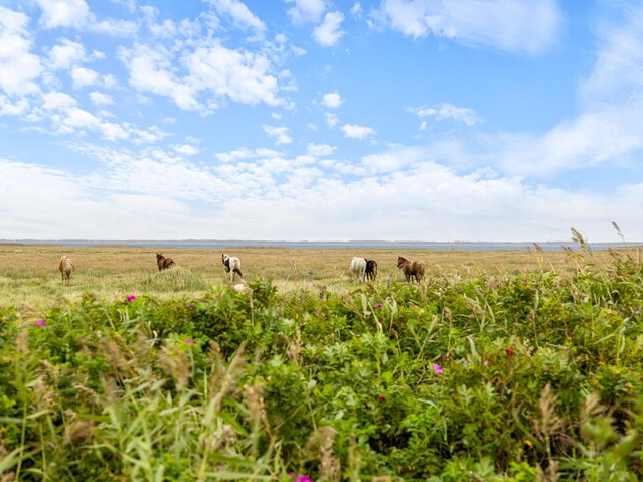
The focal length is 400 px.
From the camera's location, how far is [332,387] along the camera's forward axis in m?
2.53

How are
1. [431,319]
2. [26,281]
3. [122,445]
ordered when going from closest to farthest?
[122,445], [431,319], [26,281]

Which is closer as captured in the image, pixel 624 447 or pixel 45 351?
pixel 624 447

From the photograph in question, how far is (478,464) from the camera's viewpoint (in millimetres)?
1825

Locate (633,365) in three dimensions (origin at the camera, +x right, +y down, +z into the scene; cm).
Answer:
(215, 86, 267)

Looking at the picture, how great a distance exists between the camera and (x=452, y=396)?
2.37 meters

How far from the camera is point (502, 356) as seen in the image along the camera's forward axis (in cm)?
248

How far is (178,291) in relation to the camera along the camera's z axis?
16683 mm

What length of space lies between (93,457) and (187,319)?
5.62ft

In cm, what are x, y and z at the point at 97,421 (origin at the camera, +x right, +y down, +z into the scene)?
(-110, 89, 198)

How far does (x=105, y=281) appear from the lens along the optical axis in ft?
73.3

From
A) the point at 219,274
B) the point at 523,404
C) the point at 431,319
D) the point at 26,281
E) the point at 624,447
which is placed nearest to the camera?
the point at 624,447

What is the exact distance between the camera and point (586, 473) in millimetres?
1763

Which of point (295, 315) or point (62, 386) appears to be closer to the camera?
point (62, 386)

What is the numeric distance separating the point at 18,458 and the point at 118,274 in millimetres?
28575

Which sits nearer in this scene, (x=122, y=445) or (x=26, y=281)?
(x=122, y=445)

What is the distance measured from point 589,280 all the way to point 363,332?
3.33 m

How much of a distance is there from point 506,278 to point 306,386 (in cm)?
406

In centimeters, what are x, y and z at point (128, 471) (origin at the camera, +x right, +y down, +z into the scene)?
(-77, 93, 162)

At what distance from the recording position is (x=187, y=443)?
5.77 ft

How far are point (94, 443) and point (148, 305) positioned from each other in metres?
2.15

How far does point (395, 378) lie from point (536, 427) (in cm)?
124

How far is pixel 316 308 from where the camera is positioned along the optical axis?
14.0 feet
